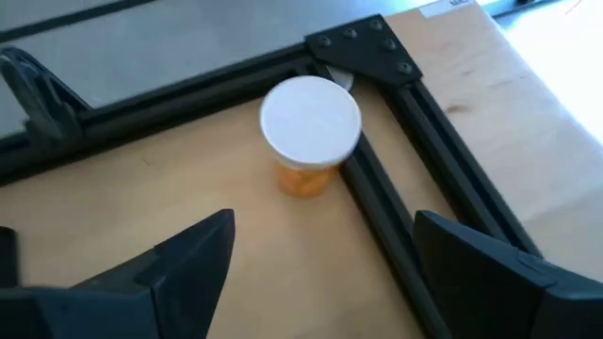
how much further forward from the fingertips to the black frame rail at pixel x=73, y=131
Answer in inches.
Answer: 3.0 in ahead.
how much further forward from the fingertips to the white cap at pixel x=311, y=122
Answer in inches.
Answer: 1.5 in ahead.
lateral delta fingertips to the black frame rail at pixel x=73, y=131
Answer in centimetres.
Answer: Roughly 14.2 cm to the left.
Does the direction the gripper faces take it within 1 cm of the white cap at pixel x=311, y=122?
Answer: no
